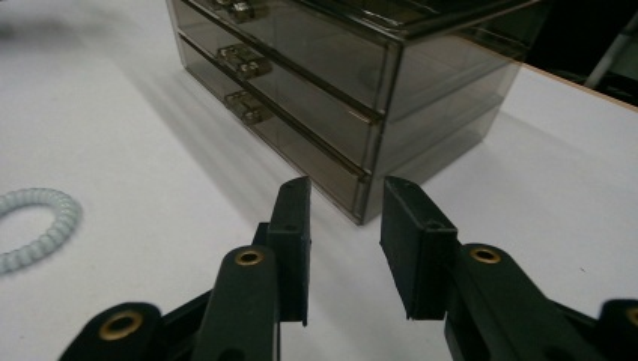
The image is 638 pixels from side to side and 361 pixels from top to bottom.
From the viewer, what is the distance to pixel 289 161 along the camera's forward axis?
21.5cm

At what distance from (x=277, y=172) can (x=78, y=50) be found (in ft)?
0.882

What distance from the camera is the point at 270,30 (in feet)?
0.567

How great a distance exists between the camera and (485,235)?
0.185 meters

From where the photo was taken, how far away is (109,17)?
0.383m

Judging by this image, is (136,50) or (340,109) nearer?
(340,109)

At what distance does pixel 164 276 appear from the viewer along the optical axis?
160 millimetres

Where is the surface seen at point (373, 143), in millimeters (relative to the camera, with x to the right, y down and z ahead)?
(25, -16, 146)

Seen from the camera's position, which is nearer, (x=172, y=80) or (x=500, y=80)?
(x=500, y=80)

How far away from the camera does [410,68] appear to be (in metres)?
0.124

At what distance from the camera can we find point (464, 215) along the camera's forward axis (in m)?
0.194

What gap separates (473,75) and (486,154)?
0.286 feet

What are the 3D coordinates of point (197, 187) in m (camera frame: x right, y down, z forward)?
(-0.074, 0.004, 0.201)

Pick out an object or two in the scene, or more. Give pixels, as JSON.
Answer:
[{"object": "ring", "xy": [35, 226]}]

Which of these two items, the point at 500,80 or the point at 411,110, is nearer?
the point at 411,110

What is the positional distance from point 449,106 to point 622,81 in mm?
1621

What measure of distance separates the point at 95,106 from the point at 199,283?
190mm

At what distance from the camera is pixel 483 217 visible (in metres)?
0.194
